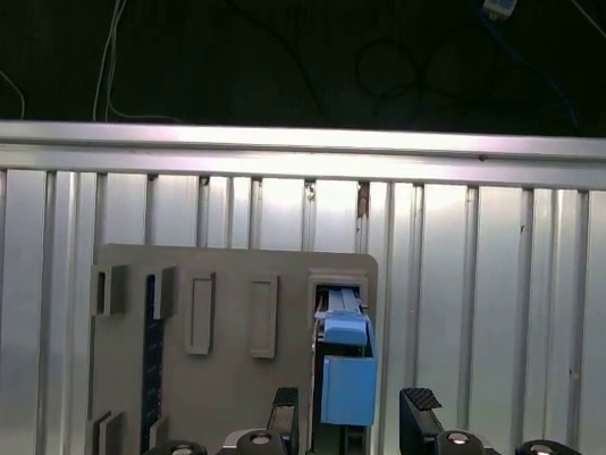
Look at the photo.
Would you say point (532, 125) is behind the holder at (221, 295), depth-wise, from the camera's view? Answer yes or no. Yes
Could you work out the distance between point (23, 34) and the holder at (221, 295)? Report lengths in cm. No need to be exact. The distance is about 131cm.
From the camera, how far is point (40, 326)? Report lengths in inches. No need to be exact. Looks like 14in.
